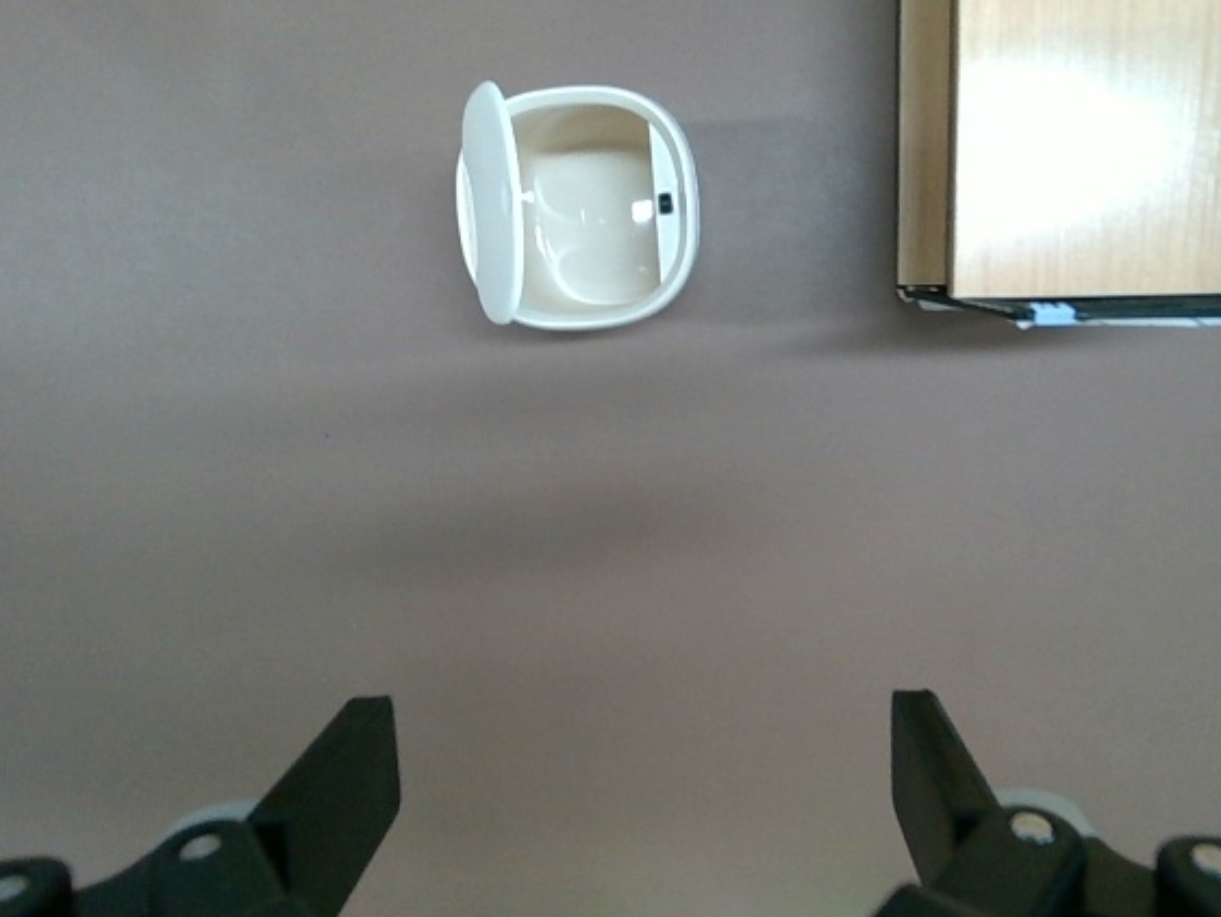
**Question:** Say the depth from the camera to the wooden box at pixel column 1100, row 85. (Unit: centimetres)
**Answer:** It's roughly 41.1 centimetres from the lens.

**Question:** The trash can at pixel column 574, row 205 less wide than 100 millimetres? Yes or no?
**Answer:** no

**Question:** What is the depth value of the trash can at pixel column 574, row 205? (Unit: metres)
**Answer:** 0.583 metres from the camera.

